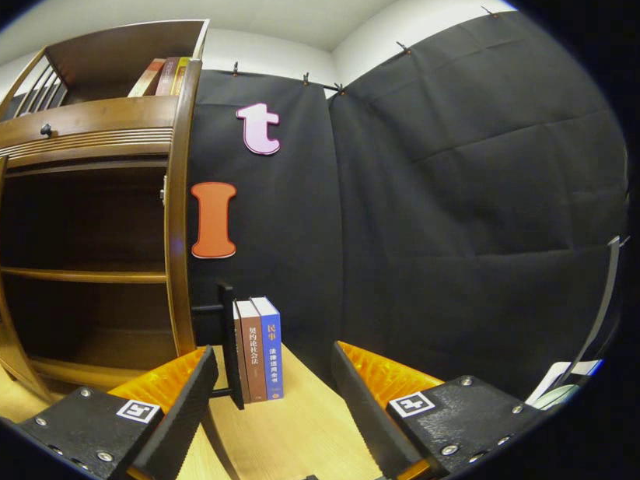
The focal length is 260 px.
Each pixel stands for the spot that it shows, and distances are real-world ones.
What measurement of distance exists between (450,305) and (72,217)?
120.5 cm

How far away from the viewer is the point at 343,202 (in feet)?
3.67

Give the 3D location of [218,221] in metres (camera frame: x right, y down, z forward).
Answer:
(-0.385, -0.081, 0.891)

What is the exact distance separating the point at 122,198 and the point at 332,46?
238.3 cm

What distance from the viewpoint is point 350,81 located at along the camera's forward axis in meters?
1.63

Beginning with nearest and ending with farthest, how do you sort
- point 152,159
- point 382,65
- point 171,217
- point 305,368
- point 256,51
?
point 171,217 → point 152,159 → point 305,368 → point 382,65 → point 256,51

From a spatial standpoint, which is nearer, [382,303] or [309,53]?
[382,303]

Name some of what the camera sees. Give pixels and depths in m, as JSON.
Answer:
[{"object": "wooden shoe cabinet", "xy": [75, 140], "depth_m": 0.242}]

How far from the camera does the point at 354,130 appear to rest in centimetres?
104.9

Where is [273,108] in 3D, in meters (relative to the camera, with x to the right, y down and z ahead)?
(-0.183, -0.684, 0.981)

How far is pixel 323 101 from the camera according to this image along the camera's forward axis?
3.591 feet

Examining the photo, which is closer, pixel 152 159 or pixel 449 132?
pixel 152 159

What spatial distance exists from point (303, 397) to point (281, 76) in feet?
4.90

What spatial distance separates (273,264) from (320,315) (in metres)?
0.33

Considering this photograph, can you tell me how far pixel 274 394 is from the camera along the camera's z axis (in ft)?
1.67

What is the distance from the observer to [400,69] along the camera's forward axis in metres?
0.73

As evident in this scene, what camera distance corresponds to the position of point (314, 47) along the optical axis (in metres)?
1.69

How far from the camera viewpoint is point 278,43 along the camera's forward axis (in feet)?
5.01
